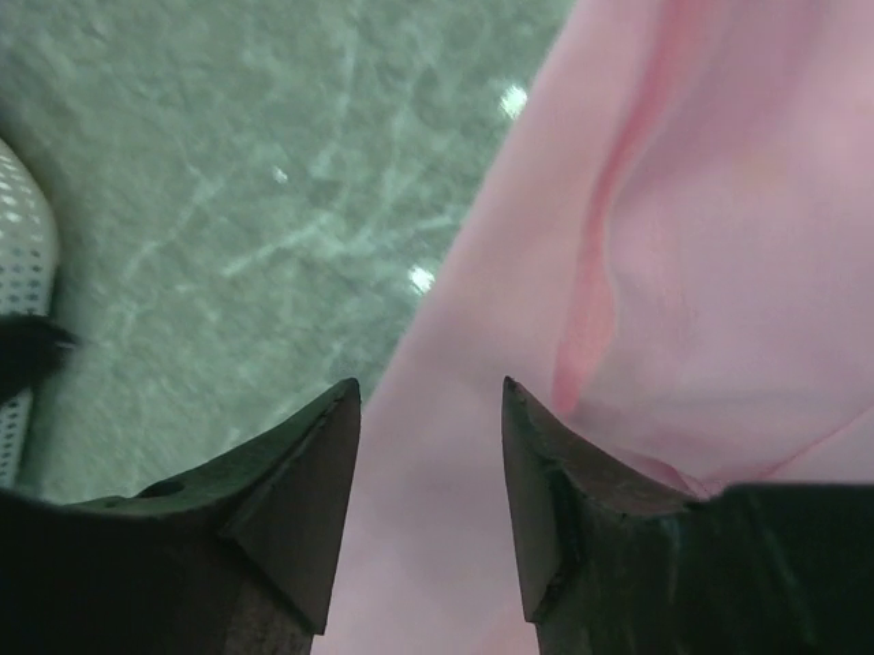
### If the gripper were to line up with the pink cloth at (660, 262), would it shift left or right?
Right.

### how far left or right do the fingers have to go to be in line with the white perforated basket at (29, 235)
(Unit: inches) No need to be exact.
Left: 11 in.

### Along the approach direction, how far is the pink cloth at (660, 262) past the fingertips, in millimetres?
Approx. 42 mm.

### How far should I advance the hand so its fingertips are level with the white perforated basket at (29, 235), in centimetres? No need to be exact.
Approx. 19 cm.

